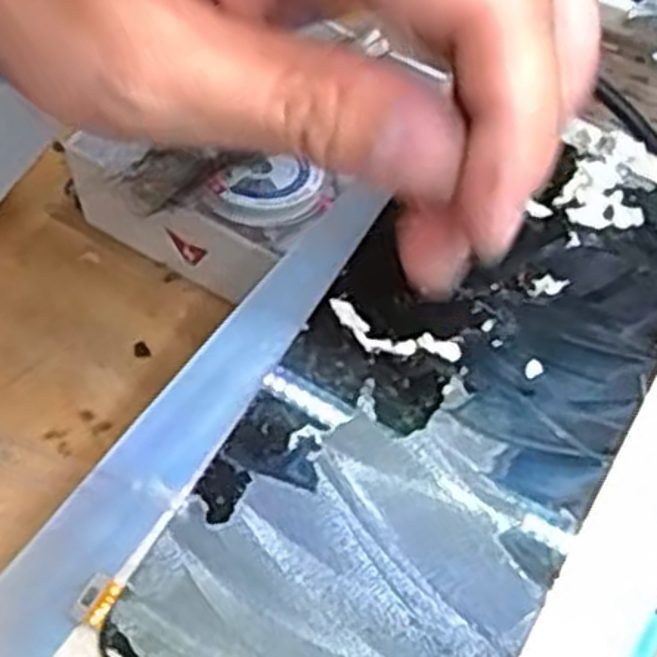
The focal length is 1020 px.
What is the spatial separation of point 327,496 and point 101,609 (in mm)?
49

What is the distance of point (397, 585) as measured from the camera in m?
0.196

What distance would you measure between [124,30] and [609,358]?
11.9 cm

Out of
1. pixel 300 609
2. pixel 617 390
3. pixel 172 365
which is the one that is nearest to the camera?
pixel 300 609

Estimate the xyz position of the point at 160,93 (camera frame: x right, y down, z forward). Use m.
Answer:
(-0.031, -0.043, 0.195)

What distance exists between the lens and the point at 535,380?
0.721ft

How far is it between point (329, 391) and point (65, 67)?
8.3 centimetres

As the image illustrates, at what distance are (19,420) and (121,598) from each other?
18.0cm

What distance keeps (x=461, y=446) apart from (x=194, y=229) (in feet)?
0.573

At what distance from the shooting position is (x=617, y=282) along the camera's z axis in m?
0.234

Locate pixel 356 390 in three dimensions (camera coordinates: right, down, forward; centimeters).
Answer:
(0.6, 1.3, 21.8)

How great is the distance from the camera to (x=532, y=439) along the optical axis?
0.700ft

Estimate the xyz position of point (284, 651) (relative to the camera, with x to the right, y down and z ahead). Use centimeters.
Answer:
(-0.8, 6.1, 18.8)

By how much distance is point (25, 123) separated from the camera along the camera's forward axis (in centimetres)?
130.2

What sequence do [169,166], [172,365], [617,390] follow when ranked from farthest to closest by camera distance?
[172,365]
[169,166]
[617,390]

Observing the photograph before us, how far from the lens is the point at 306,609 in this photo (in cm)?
19.3

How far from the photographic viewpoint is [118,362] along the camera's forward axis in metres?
0.372

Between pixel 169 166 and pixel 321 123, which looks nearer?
pixel 321 123

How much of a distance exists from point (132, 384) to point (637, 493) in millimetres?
208

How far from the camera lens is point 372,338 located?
223 mm

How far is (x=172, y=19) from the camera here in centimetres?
19.4

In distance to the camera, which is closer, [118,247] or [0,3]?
[0,3]

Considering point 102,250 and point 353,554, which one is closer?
point 353,554
